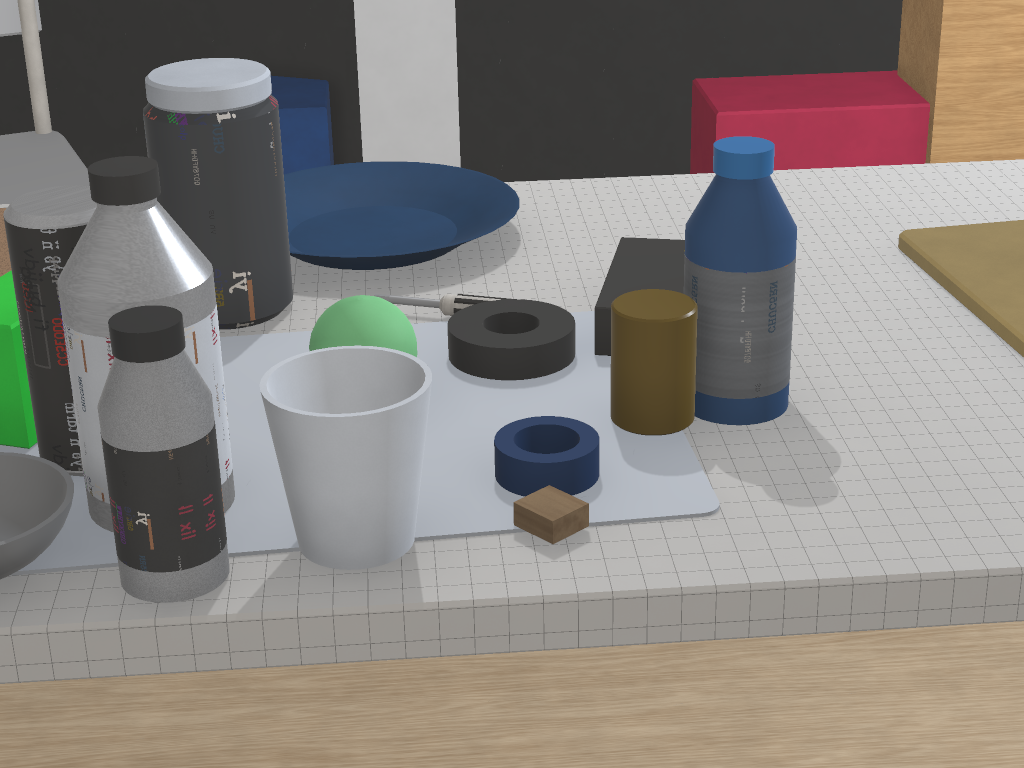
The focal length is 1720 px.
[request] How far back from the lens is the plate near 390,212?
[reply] The depth is 1.19 meters.
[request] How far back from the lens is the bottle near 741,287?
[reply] The depth is 0.85 meters.
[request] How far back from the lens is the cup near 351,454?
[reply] The depth is 0.72 meters.
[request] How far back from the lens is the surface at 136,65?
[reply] The depth is 3.93 meters.
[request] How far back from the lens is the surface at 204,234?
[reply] The depth is 0.98 meters.
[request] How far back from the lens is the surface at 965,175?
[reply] The depth is 1.25 meters.
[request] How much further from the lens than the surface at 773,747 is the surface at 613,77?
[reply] Something like 1.40 meters.
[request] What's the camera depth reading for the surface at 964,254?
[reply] 1.07 meters, roughly.
